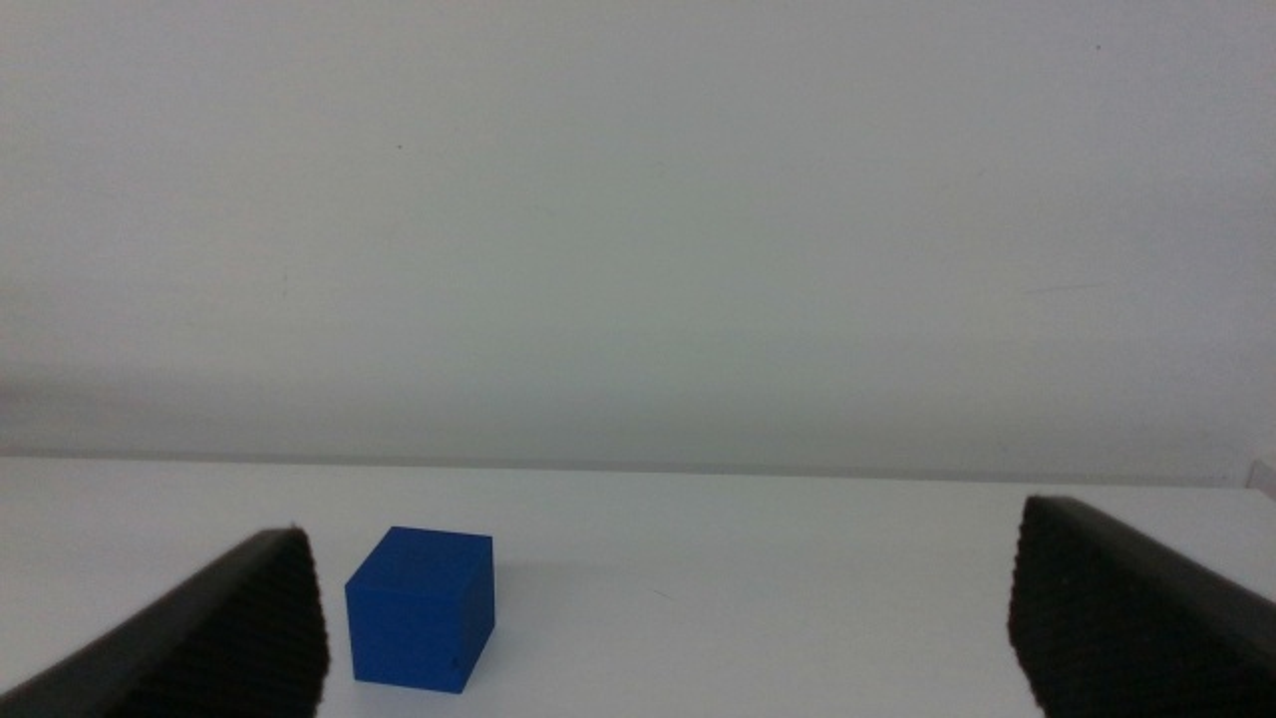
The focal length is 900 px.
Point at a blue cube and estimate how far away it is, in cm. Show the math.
Position in the image: (423, 585)
Endpoints: (348, 601), (492, 617)
Size in the image = sqrt((492 - 348)**2 + (617 - 601)**2) = 145 px
Real size ~ 6.9 cm
Depth = focal length * real size / size in the image = 900 * 6.9 / 145 = 42.8 cm
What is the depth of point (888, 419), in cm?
64.3
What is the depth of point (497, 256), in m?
0.602
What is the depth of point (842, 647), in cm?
44.5
